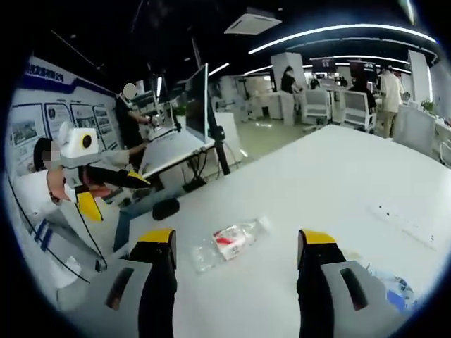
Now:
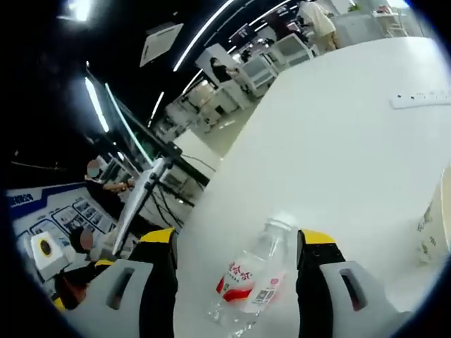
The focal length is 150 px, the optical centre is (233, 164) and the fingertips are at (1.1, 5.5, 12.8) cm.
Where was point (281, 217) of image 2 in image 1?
[263, 221]
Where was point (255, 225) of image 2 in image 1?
[246, 216]
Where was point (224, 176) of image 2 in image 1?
[244, 176]
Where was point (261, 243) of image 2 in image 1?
[247, 226]
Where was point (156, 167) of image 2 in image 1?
[207, 145]
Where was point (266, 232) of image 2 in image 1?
[252, 223]
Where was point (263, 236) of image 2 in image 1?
[248, 225]
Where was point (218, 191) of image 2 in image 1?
[233, 183]
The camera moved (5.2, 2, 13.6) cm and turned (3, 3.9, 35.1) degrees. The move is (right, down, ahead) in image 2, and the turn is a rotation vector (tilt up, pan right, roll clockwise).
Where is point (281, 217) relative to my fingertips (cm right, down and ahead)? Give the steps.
Same point in image 1: (263, 221)
Lens distortion: small
Corrected for the turn = (263, 221) rotated by (-3, -3.9, -35.1) degrees = (283, 204)
Parallax in y = 204 - 217 = -13 px
Pixels from centre = 204 - 164 = 40 px
Depth = (focal length × move down - pixels from centre × move ahead) / parallax = (150 × 2 - 40 × 13.6) / (-13) = (300 - 544) / (-13) = -244 / (-13) = 18.8 cm
Right of the camera ≈ 6.6 cm
Down from the camera ≈ 7.2 cm
From the fingertips = (right, down, depth) - fingertips = (6.6, 7.2, 18.8) - (1.1, 5.5, 12.8) = (5.5, 1.7, 6.0) cm
Is that point where the fingertips would close? no
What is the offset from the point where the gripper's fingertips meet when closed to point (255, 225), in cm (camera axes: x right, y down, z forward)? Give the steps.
Same point in image 1: (246, 216)
Lens distortion: too large to triangulate
Depth ≈ 21.2 cm
Right of the camera ≈ 3.3 cm
Down from the camera ≈ 9.4 cm
From the fingertips = (right, down, depth) - fingertips = (3.3, 9.4, 21.2) - (1.1, 5.5, 12.8) = (2.2, 3.9, 8.4) cm
Is that point where the fingertips would close? no
